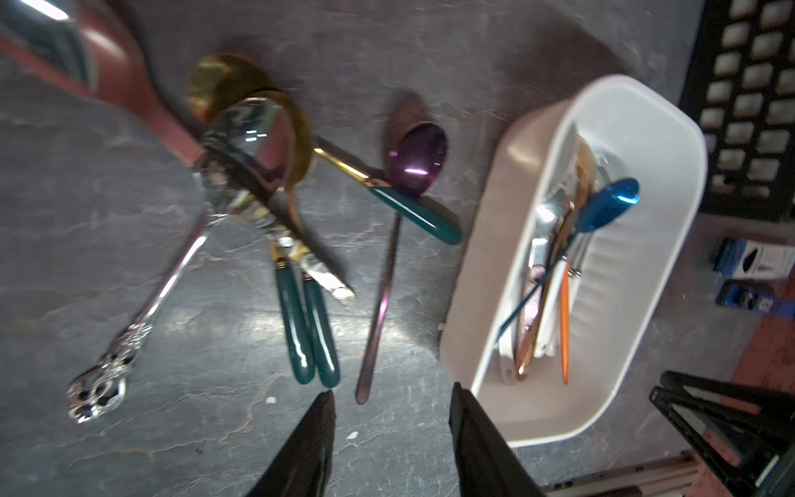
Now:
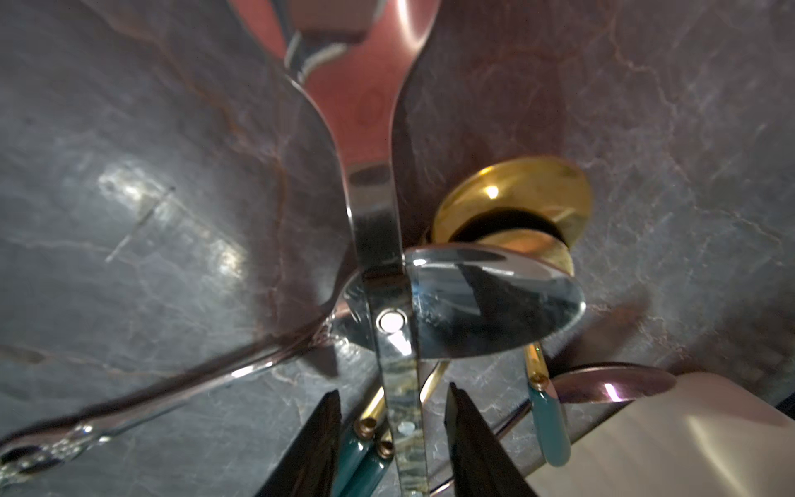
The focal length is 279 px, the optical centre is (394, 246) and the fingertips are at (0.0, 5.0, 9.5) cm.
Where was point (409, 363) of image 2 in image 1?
[250, 198]
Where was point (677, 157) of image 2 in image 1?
[332, 10]
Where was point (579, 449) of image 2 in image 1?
[482, 227]
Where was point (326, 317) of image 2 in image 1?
[205, 207]
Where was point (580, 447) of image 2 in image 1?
[482, 225]
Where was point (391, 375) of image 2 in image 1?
[244, 211]
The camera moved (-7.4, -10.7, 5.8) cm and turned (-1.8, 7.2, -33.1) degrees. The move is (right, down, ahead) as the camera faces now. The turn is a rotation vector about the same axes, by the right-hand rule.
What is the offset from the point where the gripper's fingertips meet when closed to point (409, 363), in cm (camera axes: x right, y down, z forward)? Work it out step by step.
Match in image 1: (250, 198)
Lens distortion: small
With the camera's turn undone = (250, 198) rotated by (1.8, -7.2, 33.1) degrees = (260, 99)
Disparity in y = 99 - 363 = -264 px
Pixels from centre = 99 - 246 = -147 px
Depth = (focal length * move down - pixels from centre * move ahead) / disparity = (279 * (-10.7) - (-147) * 5.8) / (-264) = (-2985.3 - (-852.6)) / (-264) = -2132.7 / (-264) = 8.1 cm
Right of the camera: about 0.4 cm
Down from the camera: about 3.2 cm
Offset = (right, down, depth) - fingertips = (0.4, 3.2, 8.1) - (0.0, 5.0, 9.5) = (0.4, -1.8, -1.4) cm
Is that point where the fingertips would close? no
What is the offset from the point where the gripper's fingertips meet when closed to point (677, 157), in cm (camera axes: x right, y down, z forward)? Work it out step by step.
Match in image 1: (332, 10)
Lens distortion: small
With the camera's turn undone = (332, 10) rotated by (1.8, -7.2, 33.1) degrees = (442, -12)
Disparity in x = 442 - 677 = -235 px
Pixels from centre = 442 - 394 = 48 px
Depth = (focal length * move right - pixels from centre * move ahead) / disparity = (279 * (-7.4) - 48 * 5.8) / (-235) = (-2064.6 - 278.4) / (-235) = -2343 / (-235) = 10.0 cm
Right of the camera: about 10.1 cm
Down from the camera: about -3.0 cm
Offset = (right, down, depth) - fingertips = (10.1, -3.0, 10.0) - (0.0, 5.0, 9.5) = (10.1, -8.0, 0.5) cm
Is that point where the fingertips would close? no
